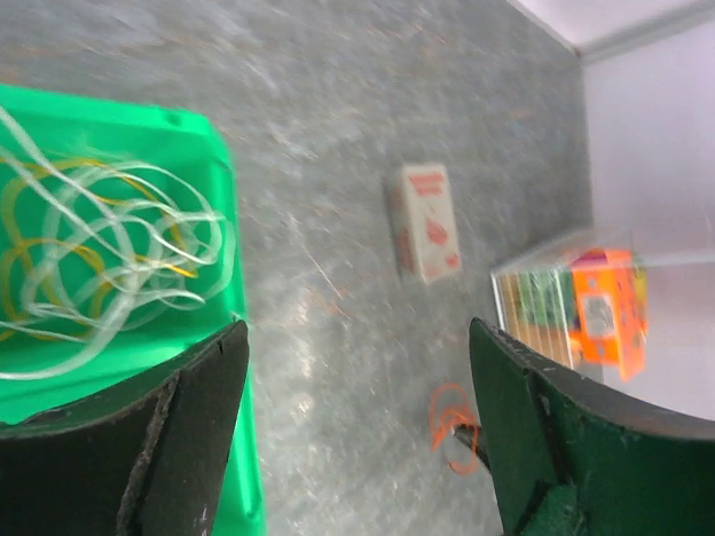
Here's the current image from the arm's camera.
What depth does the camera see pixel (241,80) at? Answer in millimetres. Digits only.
332
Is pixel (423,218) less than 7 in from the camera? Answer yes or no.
no
